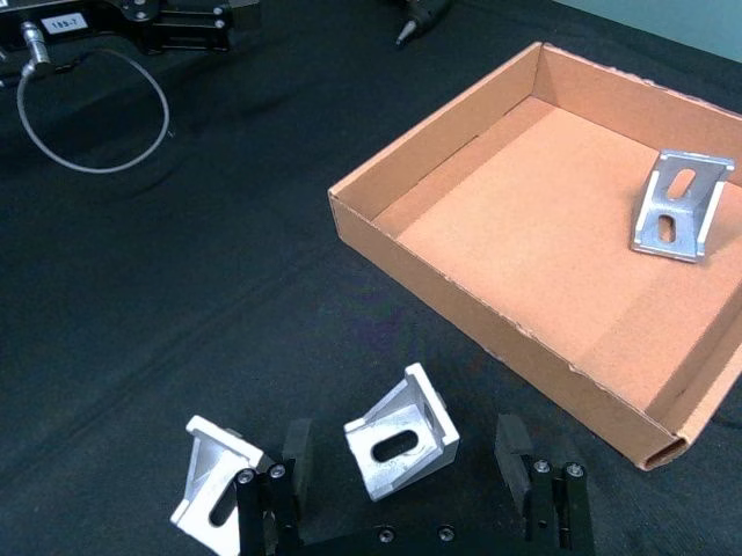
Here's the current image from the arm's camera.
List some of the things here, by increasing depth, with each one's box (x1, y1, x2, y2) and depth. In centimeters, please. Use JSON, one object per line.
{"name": "silver metal corner bracket", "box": [170, 416, 272, 556], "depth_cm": 19.9}
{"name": "silver metal corner bracket", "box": [344, 364, 459, 500], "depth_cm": 20.9}
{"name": "silver metal corner bracket", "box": [631, 149, 735, 263], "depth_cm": 25.8}
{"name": "brown cardboard box", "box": [329, 44, 742, 469], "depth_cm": 28.5}

